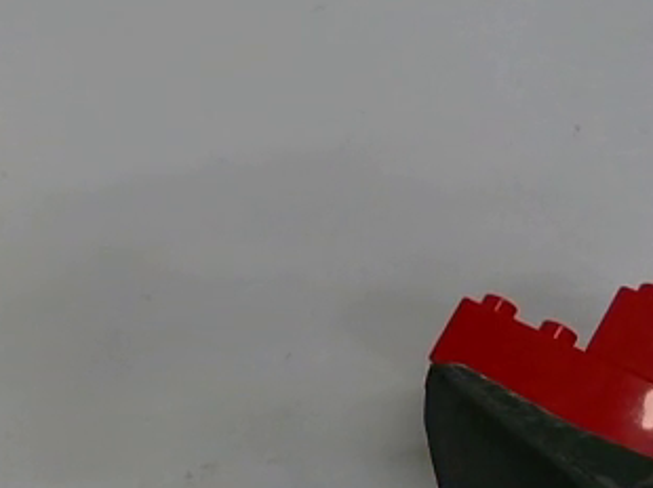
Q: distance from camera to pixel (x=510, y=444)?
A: 11.1 cm
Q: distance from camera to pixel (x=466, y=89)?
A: 31.5 cm
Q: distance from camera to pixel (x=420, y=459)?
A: 26.6 cm
